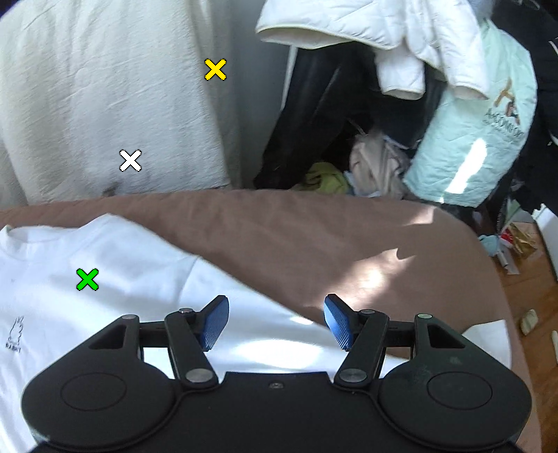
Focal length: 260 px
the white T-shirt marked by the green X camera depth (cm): 21.5
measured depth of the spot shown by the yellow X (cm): 37.1
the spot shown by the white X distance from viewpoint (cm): 38.4
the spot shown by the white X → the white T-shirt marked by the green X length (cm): 25.0
